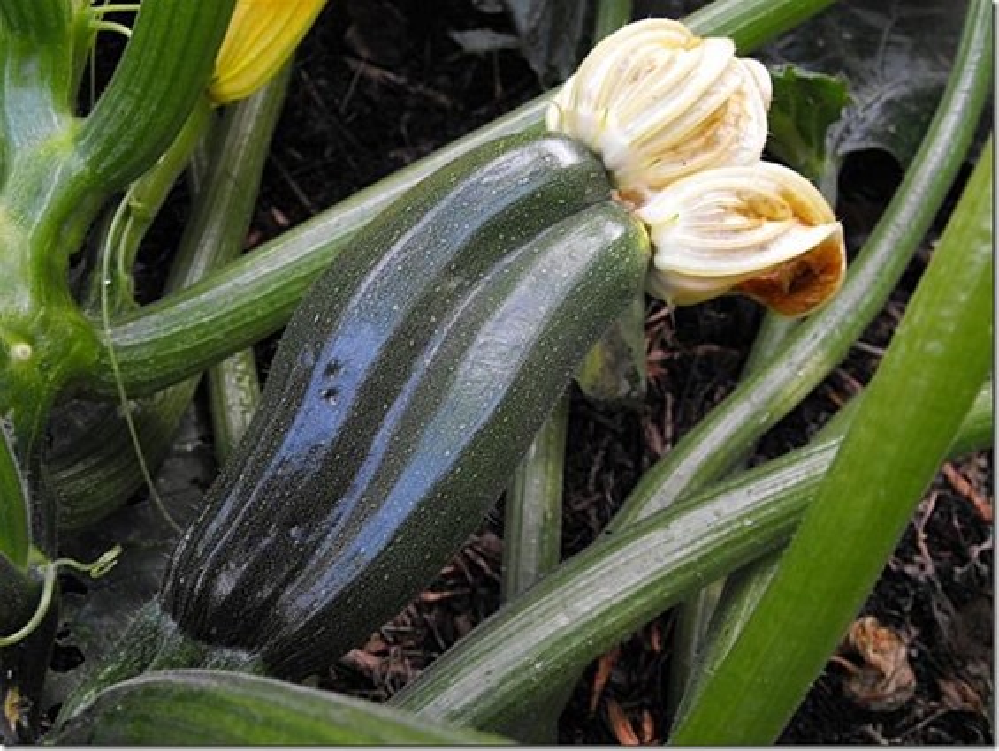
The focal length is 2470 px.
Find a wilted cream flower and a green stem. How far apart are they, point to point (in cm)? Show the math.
Wilted cream flower: at (663, 105), depth: about 66.7 cm
Green stem: at (863, 486), depth: about 54.0 cm
Difference in the image plane: about 10.3 cm
Depth difference = 66.7 - 54.0 = 12.7 cm
Distance = sqrt(difference in the image plane^2 + depth difference^2) = sqrt(10.3^2 + 12.7^2) = 16.4 cm
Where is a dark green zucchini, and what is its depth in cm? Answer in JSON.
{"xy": [398, 407], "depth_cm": 63.9}
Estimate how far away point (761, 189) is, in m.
0.662
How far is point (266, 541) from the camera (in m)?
0.641
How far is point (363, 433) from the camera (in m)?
0.638
